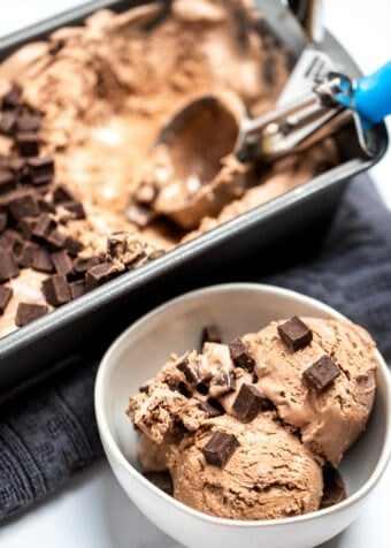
**Question:** What distance separates the chocolate chunk seen at (332, 487) from the camera, in cm?
**Answer:** Approx. 54.1 cm

**Question:** Sanity check: how long is the scoop of ice cream seen at (248, 472) really, in cm?
**Answer:** Approx. 5.5 cm

